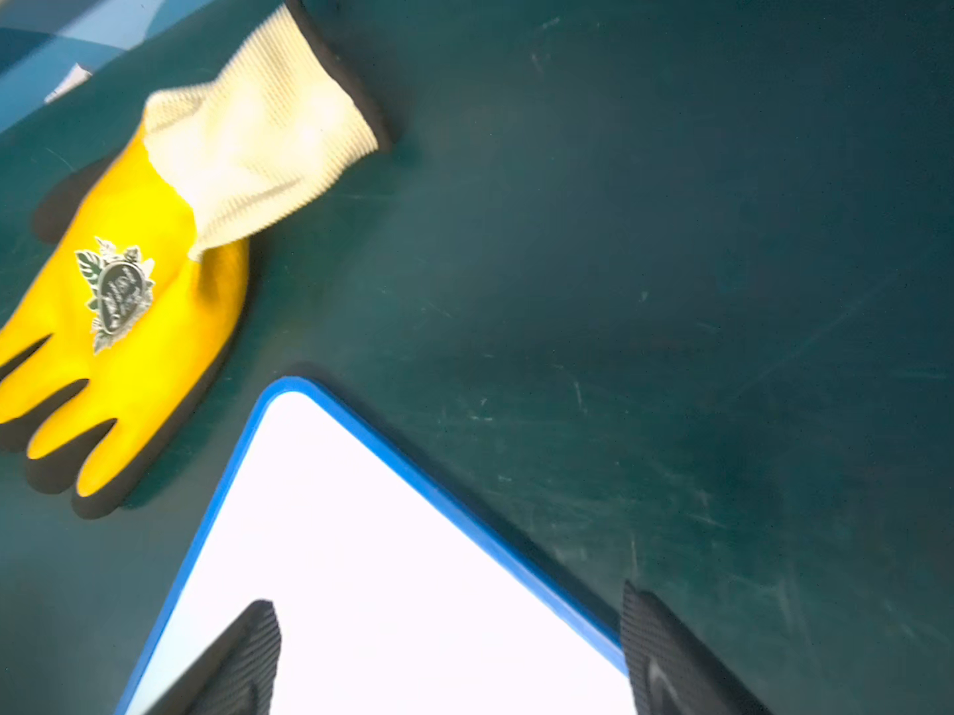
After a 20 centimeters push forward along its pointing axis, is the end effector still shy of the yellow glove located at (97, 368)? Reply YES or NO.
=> NO
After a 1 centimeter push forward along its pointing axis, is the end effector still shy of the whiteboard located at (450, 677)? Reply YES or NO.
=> YES
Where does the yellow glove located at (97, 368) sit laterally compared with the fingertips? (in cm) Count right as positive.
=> -14.4
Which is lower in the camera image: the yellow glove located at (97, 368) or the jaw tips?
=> the jaw tips
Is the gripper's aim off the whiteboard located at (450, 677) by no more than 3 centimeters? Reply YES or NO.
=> NO
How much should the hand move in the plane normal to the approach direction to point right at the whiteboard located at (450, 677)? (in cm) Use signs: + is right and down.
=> [0.3, 5.9]
